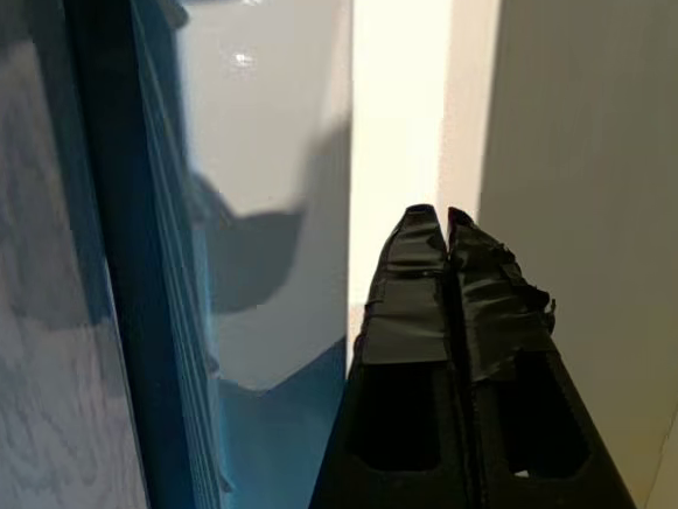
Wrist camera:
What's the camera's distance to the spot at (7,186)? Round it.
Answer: 50 cm.
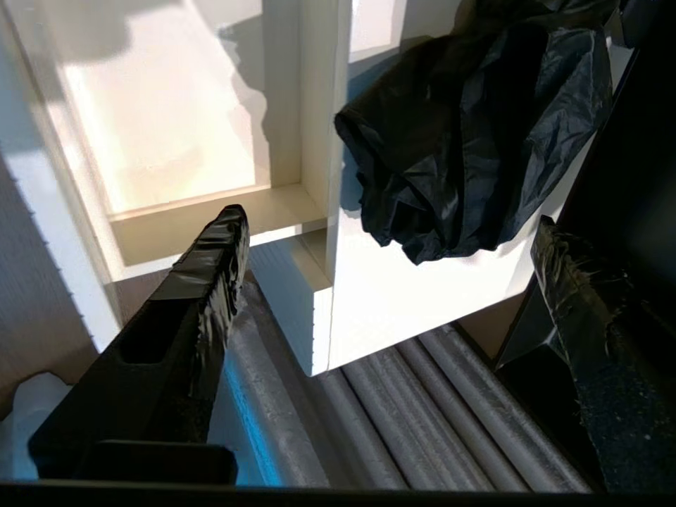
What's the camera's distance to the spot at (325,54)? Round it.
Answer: 34 cm.
